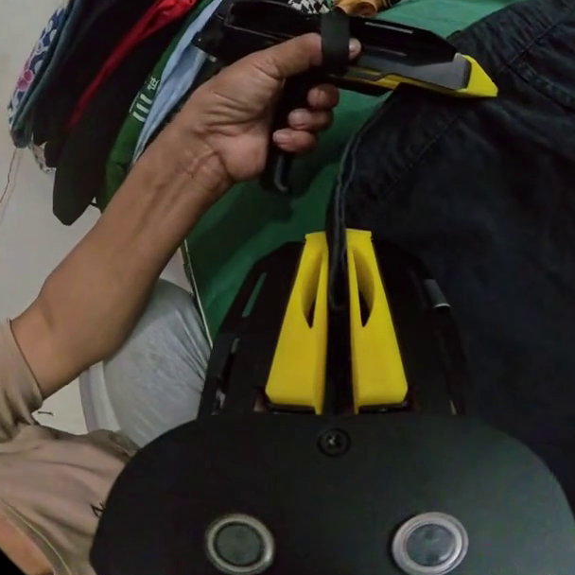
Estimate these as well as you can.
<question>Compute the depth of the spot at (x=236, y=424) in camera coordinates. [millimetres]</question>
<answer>57 mm.</answer>
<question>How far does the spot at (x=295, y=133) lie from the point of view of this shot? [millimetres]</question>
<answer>148 mm.</answer>
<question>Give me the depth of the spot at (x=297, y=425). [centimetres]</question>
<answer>5.4 cm.</answer>
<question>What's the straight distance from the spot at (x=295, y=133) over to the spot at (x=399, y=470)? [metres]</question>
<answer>0.170 m.</answer>
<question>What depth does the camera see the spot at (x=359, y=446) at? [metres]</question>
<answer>0.049 m.</answer>
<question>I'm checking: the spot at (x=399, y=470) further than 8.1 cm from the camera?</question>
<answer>No.</answer>
